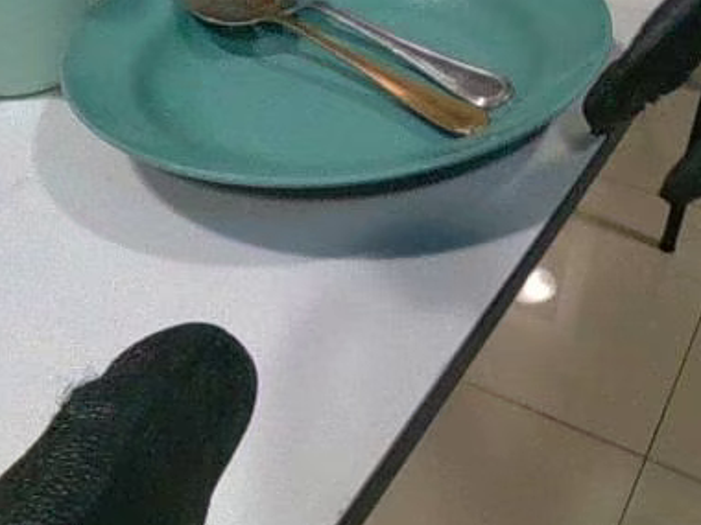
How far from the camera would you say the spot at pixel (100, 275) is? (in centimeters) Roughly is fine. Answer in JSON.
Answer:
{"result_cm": 27}
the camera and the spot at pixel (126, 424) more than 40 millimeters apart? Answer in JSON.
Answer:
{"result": true}
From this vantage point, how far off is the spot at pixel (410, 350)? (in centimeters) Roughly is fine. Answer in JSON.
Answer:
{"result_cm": 24}
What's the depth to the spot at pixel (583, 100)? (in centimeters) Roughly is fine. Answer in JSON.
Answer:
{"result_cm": 29}
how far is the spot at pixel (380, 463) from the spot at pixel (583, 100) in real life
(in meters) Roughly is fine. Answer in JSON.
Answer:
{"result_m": 0.17}
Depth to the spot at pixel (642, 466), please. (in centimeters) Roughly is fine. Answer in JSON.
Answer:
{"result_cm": 86}
